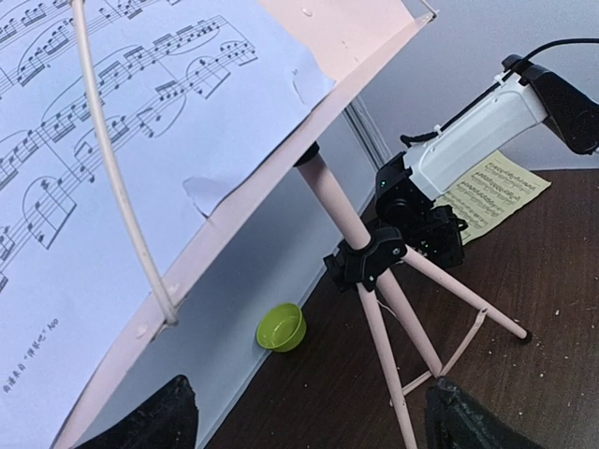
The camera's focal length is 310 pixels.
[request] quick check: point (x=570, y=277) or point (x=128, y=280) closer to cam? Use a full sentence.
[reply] From the camera's viewpoint, the closer of point (x=570, y=277) and point (x=128, y=280) is point (x=128, y=280).
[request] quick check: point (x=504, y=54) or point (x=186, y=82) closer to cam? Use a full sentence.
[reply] From the camera's viewpoint, the closer of point (x=504, y=54) and point (x=186, y=82) is point (x=186, y=82).
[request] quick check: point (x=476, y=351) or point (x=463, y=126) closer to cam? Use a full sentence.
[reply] From the camera's viewpoint, the closer of point (x=476, y=351) and point (x=463, y=126) is point (x=463, y=126).
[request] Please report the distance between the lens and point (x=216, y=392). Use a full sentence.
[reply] The distance from the camera to point (x=216, y=392) is 23.4 in.
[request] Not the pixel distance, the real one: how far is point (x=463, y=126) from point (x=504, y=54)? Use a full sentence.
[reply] In the real scene, point (x=463, y=126) and point (x=504, y=54) are separated by 16.4 in, point to point.
